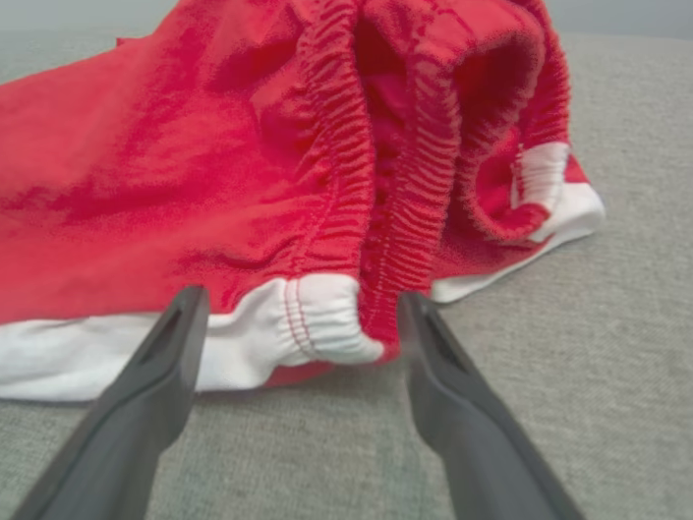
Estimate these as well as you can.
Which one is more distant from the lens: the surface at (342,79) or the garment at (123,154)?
garment at (123,154)
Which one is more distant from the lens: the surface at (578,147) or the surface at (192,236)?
surface at (578,147)
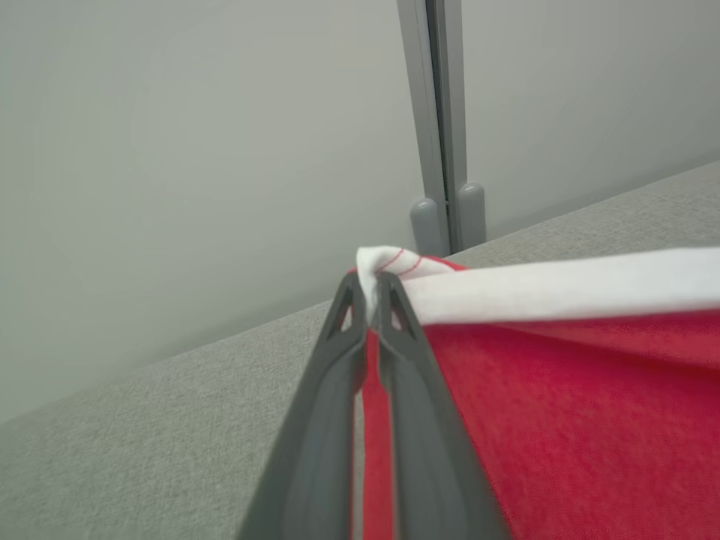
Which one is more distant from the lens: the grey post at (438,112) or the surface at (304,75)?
grey post at (438,112)
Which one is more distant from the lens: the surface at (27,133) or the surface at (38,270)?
surface at (38,270)
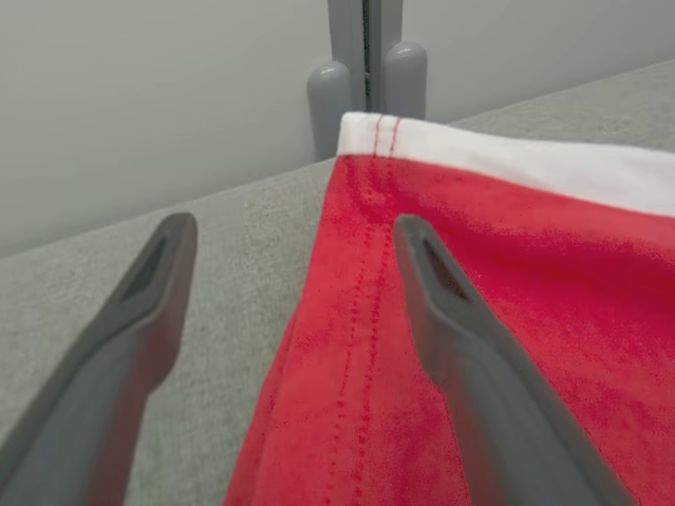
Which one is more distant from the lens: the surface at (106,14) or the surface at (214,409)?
surface at (106,14)
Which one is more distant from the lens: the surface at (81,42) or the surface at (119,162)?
surface at (119,162)
